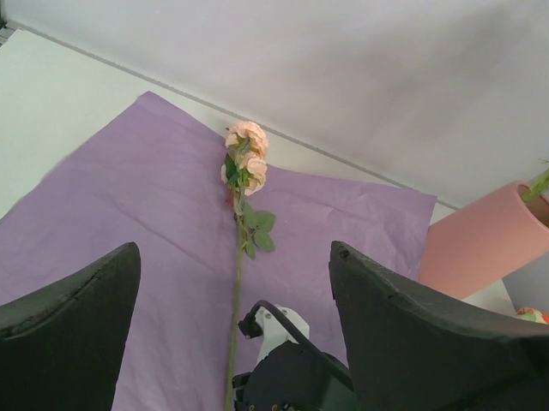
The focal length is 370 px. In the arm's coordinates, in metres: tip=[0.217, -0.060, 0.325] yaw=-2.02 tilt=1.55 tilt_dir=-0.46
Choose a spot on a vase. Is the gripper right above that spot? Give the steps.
Vase: at (491, 237)
Where the gripper would land: (106, 398)
Offset right in the picture ~ 0.395 m
Offset up in the picture ~ 0.173 m
Picture right, in the arm's axes = (cos(yaw), sin(yaw)) = (cos(-2.02), sin(-2.02)) = (-0.434, -0.901)
Picture up, in the arm's axes = (-sin(yaw), cos(yaw)) = (0.901, -0.434)
Move = offset right * picture right + offset up * picture up = 0.395 * (-0.434, -0.901) + 0.173 * (0.901, -0.434) = (-0.016, -0.431) m
Target = tip + move = (0.217, -0.060) + (-0.016, -0.431) = (0.201, -0.491) m
Length of the move = sqrt((-0.016)**2 + (-0.431)**2) = 0.431 m
Lined up (within 0.02 m)? 0.431 >= 0.02, so no
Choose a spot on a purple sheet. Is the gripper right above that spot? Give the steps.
Purple sheet: at (135, 190)
Where the gripper would land: (106, 398)
Offset right in the picture ~ -0.015 m, ignoring height (the point only appears right of the landing spot because of the viewpoint)
Offset up in the picture ~ 0.278 m
Picture right, in the arm's axes = (cos(yaw), sin(yaw)) = (cos(-2.02), sin(-2.02)) = (-0.434, -0.901)
Picture up, in the arm's axes = (-sin(yaw), cos(yaw)) = (0.901, -0.434)
Move = offset right * picture right + offset up * picture up = -0.015 * (-0.434, -0.901) + 0.278 * (0.901, -0.434) = (0.257, -0.107) m
Target = tip + move = (0.217, -0.060) + (0.257, -0.107) = (0.474, -0.167) m
Length of the move = sqrt(0.257**2 + (-0.107)**2) = 0.278 m
Lined up (within 0.02 m)? 0.278 >= 0.02, so no
